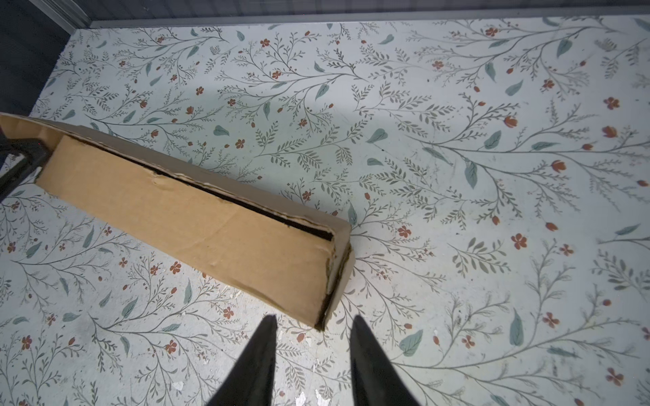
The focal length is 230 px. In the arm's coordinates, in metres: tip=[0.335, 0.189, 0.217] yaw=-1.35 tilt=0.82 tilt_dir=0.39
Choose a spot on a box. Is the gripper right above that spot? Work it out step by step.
Box: pixel (269, 246)
Going straight down, the gripper lands at: (323, 313)
Offset right in the picture ≈ -0.034 m
Offset up in the picture ≈ 0.038 m
Picture right, in the arm's axes = (cos(yaw), sin(yaw)) = (cos(-1.35), sin(-1.35)) = (0.219, -0.976)
Picture up, in the arm's axes = (-sin(yaw), cos(yaw)) = (0.976, 0.219)
Move = offset right * picture right + offset up * picture up = -0.034 * (0.219, -0.976) + 0.038 * (0.976, 0.219) = (0.030, 0.042) m
Target = tip + move = (0.335, 0.189) + (0.030, 0.042) = (0.365, 0.231) m
Length of the move = sqrt(0.030^2 + 0.042^2) = 0.052 m
Lined up (within 0.02 m)? 0.052 >= 0.02, so no
